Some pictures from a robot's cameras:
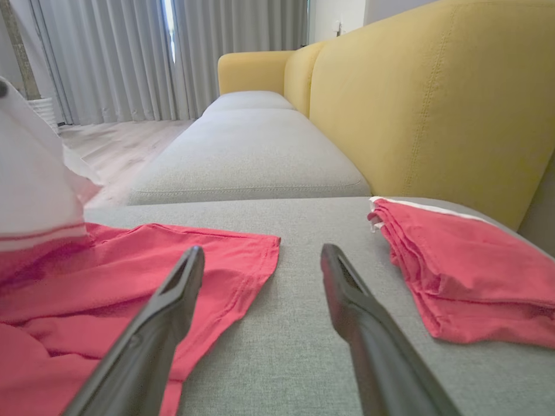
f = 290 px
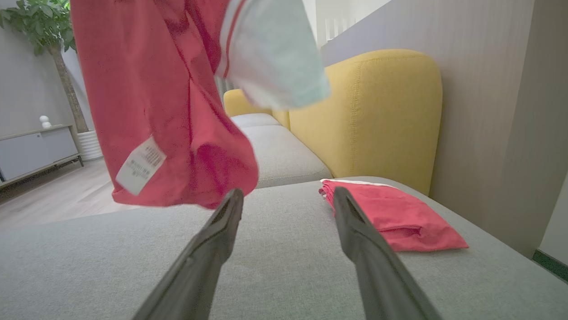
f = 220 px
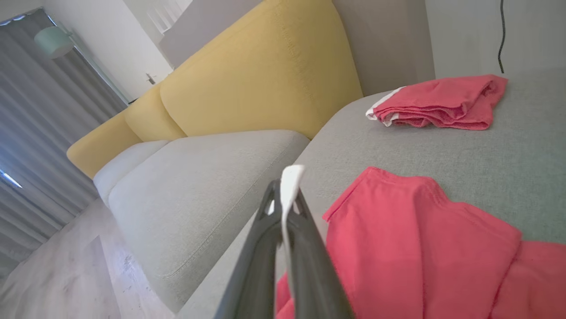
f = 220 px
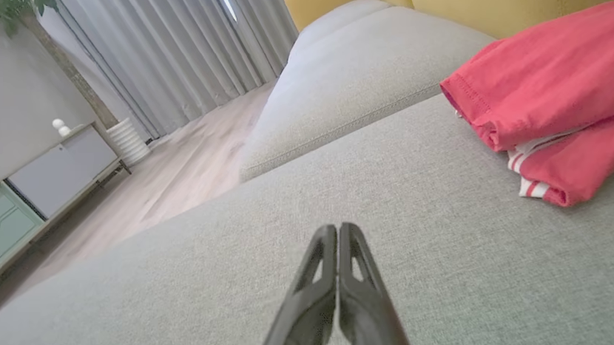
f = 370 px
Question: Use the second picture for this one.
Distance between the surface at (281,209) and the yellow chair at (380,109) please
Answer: approx 42 cm

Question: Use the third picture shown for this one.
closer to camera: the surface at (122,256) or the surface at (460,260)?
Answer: Closer: the surface at (460,260)

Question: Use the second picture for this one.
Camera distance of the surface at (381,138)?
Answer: Close to 65 cm.

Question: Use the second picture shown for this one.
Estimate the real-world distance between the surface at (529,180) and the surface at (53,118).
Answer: 394 cm or so.

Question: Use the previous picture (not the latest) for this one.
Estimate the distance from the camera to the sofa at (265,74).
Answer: It's roughly 67 cm from the lens.

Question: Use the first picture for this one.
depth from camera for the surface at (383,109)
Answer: That's 65 cm.

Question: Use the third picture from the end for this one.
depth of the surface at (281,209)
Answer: It's 40 cm away.

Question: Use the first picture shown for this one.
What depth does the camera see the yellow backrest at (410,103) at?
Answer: 56 cm, roughly.

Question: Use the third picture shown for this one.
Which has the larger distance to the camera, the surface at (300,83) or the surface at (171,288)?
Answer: That's the surface at (300,83).

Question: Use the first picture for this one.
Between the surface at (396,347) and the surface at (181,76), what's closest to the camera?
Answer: The surface at (396,347) is nearer the lens.

